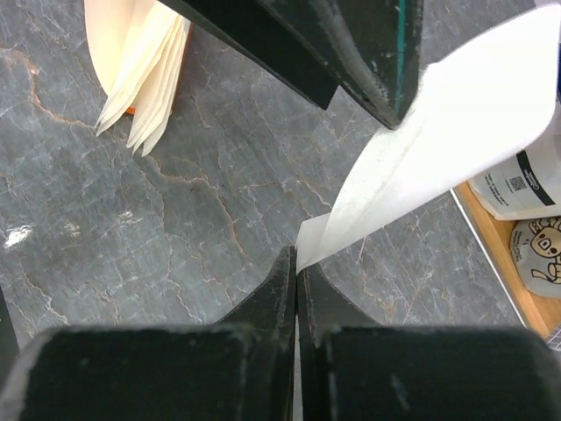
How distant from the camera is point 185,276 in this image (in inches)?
13.13

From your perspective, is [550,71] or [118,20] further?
[118,20]

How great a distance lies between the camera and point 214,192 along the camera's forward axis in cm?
35.1

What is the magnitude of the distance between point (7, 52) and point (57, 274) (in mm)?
187

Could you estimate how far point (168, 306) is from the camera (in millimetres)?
326

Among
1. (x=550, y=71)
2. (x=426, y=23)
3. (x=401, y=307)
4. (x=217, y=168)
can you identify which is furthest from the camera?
(x=426, y=23)

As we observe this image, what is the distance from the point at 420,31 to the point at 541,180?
12.85 inches

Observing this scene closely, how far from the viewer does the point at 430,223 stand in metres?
0.417

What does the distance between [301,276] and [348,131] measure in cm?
31.7

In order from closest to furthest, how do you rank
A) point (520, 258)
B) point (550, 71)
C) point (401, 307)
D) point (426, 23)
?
point (550, 71), point (401, 307), point (520, 258), point (426, 23)

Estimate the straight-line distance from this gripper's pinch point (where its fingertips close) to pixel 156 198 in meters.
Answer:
0.221

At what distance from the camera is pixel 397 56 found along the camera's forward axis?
0.093 m

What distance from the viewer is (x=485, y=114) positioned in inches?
3.88

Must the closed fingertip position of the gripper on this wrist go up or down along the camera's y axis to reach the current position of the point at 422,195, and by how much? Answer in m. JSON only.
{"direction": "up", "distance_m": 0.023}

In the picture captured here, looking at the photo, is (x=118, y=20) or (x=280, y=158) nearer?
(x=118, y=20)

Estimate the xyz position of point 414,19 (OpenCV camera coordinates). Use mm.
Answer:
(33, -47, 92)

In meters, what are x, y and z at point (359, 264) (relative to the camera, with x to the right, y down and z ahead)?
(0.082, 0.055, 0.384)

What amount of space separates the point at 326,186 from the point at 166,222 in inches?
6.24

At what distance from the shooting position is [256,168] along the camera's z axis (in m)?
0.367

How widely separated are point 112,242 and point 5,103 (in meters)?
0.139

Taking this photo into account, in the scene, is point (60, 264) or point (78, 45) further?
point (78, 45)

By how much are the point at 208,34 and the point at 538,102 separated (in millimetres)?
342

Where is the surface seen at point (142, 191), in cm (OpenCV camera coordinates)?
(-11.9, -1.6, 33.4)

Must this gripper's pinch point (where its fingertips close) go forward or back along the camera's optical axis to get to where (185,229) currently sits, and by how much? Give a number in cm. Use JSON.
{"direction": "forward", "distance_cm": 19.0}

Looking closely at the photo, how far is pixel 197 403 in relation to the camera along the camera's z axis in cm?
3.0

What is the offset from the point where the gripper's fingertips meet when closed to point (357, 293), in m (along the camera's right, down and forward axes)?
(0.072, 0.066, 0.229)

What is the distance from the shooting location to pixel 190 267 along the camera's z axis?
1.102ft
